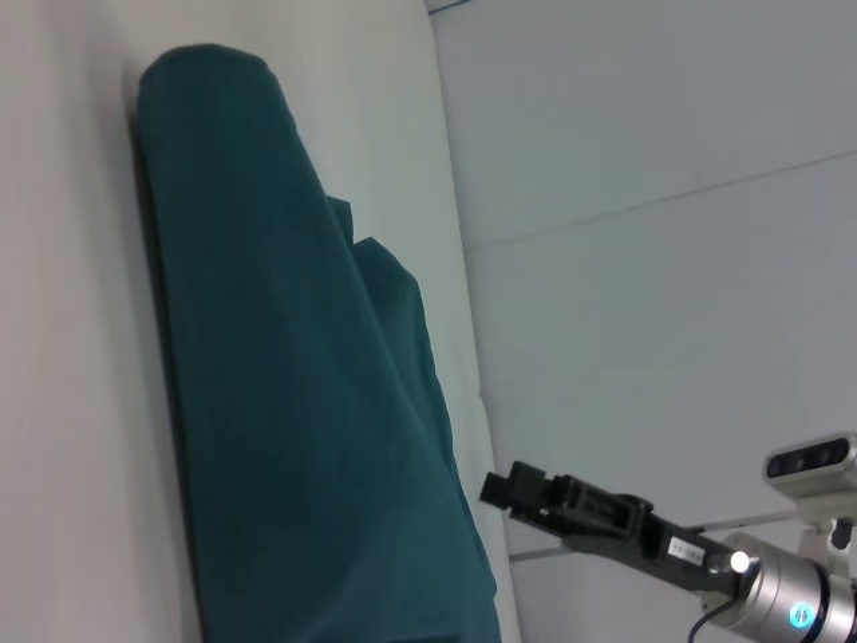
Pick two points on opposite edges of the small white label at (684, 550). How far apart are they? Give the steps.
Physical size ≈ 2.4 cm
Edge pixels: (670, 545), (704, 558)
Apparent size = √((704 − 670)² + (558 − 545)²) = 36 px
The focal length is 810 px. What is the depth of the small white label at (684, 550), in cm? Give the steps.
Depth = focal length × physical size / apparent size = 810 × 2.4 / 36 = 54.0 cm
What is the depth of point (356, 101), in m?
0.636
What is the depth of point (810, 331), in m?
0.821
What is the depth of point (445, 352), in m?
0.763
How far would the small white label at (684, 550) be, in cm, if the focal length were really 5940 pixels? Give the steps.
Depth = focal length × physical size / apparent size = 5940 × 2.4 / 36 = 396.0 cm
